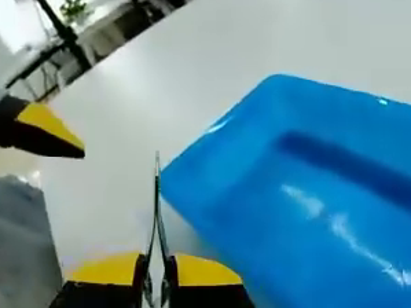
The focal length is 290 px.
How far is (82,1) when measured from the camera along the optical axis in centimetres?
275.3

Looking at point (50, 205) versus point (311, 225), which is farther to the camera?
point (50, 205)

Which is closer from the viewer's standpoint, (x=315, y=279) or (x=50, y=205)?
(x=315, y=279)

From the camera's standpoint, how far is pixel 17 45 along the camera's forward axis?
125.48 inches

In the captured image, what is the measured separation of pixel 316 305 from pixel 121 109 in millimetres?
377

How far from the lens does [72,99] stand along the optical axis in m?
0.581

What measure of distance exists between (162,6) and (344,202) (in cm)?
231.1

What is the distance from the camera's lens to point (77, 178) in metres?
0.333

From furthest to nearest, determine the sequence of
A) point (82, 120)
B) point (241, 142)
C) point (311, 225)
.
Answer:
point (82, 120) > point (241, 142) > point (311, 225)

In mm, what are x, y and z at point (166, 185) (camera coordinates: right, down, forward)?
(-24, 20, 181)

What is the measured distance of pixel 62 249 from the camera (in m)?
0.246

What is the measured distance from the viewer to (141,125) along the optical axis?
1.190 ft

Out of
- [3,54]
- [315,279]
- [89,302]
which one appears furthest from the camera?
[3,54]

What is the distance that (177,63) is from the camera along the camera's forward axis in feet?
1.505

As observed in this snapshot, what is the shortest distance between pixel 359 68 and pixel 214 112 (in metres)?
0.164

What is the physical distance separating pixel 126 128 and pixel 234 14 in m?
0.338

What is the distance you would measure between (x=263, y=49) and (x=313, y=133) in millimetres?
214

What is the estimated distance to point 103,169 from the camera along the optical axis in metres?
0.321

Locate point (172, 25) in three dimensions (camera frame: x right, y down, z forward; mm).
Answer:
(-76, -318, 670)

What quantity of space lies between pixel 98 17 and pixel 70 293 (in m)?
2.389

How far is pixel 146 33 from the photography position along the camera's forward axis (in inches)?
28.41

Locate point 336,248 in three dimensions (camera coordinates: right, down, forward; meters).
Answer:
(0.078, 0.057, 0.154)
